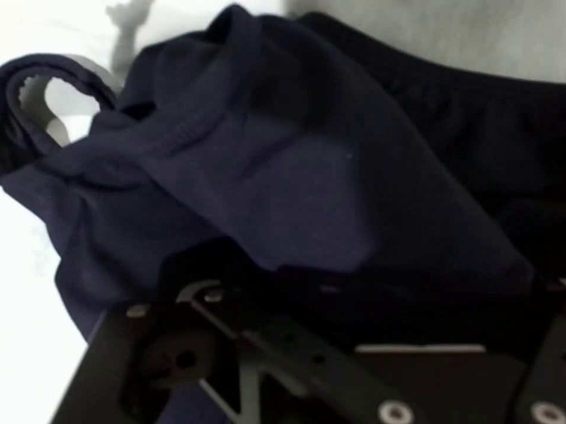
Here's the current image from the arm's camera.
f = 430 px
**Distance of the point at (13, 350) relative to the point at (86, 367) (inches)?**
6.3 inches

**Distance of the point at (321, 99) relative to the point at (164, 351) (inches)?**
3.2 inches

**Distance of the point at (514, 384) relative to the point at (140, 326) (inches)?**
3.2 inches

